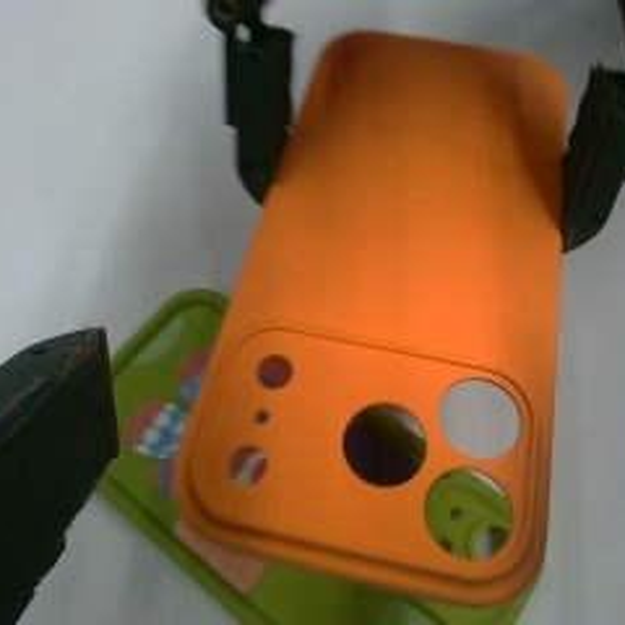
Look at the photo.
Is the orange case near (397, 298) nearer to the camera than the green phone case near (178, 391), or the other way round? Comparing the green phone case near (178, 391) with the orange case near (397, 298), the nearer to the camera is the orange case.
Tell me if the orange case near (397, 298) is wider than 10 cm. No.
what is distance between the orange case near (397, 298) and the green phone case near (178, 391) The orange case near (397, 298) and the green phone case near (178, 391) are 9.7 cm apart.
